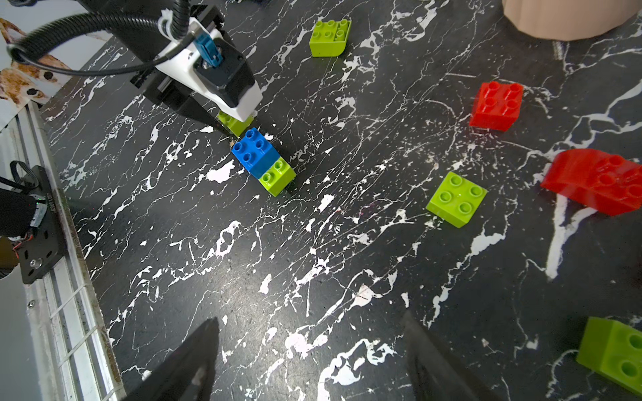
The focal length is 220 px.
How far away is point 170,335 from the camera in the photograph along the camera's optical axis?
9.50 inches

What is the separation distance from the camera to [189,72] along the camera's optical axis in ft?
0.566

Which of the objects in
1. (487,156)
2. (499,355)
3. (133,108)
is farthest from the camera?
(133,108)

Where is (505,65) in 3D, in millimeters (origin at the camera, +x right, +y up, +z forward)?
(196, 130, 227)

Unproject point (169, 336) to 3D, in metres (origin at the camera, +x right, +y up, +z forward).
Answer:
(-0.152, -0.132, 0.241)

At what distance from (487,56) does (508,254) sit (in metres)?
0.192

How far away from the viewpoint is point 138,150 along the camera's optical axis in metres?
0.340

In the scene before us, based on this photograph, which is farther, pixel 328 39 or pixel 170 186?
pixel 170 186

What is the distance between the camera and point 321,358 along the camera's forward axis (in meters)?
0.197

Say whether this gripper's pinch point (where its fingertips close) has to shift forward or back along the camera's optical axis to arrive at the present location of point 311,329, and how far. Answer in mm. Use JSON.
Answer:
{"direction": "forward", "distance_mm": 110}

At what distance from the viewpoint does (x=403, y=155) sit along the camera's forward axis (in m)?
0.229

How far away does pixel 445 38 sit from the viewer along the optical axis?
0.255m

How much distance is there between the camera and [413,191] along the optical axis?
0.709 feet

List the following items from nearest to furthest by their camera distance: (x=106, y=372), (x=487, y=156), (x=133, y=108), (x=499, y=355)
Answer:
(x=499, y=355), (x=487, y=156), (x=106, y=372), (x=133, y=108)

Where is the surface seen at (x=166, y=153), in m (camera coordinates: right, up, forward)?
(-0.209, 0.067, 0.323)

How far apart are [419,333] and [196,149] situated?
32.2 cm

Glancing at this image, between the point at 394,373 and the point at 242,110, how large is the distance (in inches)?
9.10

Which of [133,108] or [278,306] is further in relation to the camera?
[133,108]

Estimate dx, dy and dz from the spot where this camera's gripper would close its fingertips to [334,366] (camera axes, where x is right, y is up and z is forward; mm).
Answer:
(19, -79, 97)

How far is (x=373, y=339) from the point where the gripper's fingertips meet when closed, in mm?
122

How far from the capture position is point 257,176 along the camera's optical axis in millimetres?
218

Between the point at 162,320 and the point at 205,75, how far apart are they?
0.241 m

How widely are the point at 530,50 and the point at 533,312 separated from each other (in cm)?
23.3

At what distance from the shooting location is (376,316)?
0.637 ft

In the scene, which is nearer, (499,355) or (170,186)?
(499,355)

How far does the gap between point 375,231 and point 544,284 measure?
0.128 m

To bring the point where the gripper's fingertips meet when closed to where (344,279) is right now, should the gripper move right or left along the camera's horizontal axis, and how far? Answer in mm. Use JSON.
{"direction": "right", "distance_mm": 30}
